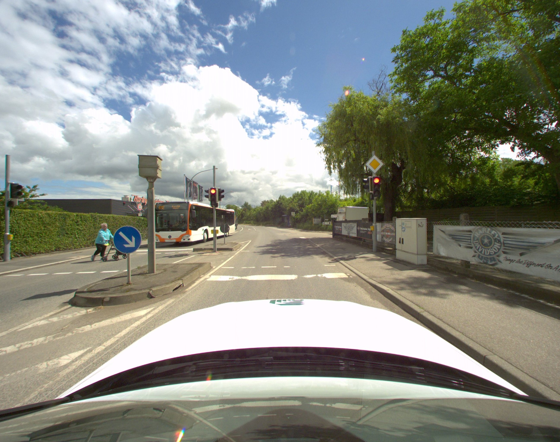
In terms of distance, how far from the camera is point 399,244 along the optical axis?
23.0 feet

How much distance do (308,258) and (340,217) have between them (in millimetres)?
19423

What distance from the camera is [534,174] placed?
41.0ft

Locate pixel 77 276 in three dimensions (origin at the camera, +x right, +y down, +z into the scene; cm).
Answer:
(-616, 167, 626)

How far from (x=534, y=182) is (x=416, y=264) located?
13655mm

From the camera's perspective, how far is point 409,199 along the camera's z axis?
21.5 meters

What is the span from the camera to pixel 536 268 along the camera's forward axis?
11.6 ft

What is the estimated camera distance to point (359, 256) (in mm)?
8141

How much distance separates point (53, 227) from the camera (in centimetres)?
1037

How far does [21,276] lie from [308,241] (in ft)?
42.0

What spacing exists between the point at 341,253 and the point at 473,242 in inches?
187

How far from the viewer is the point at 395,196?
19.9 metres

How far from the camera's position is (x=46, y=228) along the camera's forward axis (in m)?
10.0

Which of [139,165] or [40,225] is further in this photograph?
[40,225]

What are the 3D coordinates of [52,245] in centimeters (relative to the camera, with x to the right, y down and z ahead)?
(-1140, 125, 1033)

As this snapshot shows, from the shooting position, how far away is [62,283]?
5543 millimetres

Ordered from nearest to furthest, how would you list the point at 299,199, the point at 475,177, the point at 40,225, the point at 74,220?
the point at 40,225
the point at 74,220
the point at 475,177
the point at 299,199

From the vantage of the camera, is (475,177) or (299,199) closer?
(475,177)

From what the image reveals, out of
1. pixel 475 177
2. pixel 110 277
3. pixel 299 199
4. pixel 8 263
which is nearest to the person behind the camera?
pixel 110 277

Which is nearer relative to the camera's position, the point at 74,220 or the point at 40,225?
the point at 40,225

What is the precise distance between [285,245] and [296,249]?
1.94 metres

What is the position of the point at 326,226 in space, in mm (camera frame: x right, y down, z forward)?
(6913, 1146, 33575)

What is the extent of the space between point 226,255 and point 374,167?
748 centimetres
